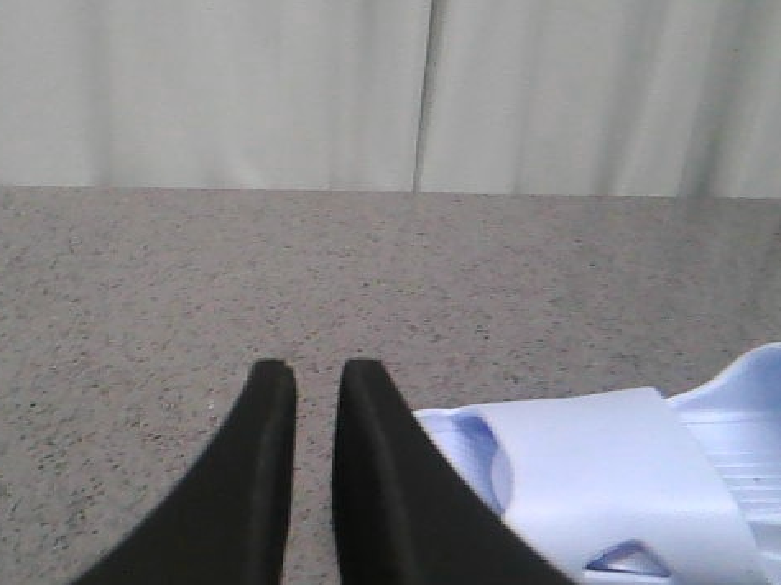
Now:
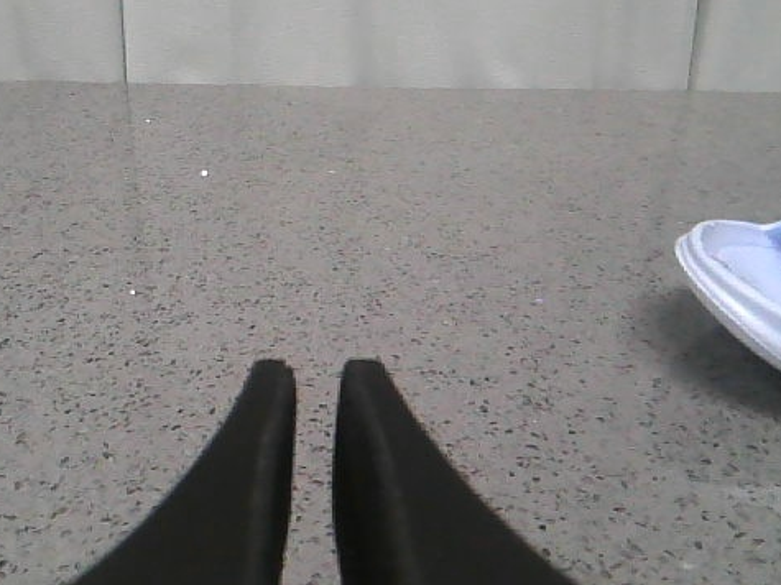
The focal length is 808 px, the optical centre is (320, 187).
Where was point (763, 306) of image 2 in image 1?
hidden
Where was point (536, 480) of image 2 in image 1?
out of view
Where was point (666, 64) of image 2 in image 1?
[395, 166]
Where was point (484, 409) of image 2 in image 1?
out of view
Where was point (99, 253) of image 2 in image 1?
out of view
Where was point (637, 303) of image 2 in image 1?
hidden
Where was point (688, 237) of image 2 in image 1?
hidden
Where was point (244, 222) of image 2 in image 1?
out of view
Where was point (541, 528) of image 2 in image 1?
out of view
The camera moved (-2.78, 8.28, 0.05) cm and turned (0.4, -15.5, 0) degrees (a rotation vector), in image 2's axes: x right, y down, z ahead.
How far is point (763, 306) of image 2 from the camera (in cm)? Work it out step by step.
Match in image 1: hidden, so can't triangulate
Depth: about 25.8 cm
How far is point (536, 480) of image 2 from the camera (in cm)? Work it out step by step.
Match in image 1: out of view, so can't triangulate
Depth: about 23.6 cm
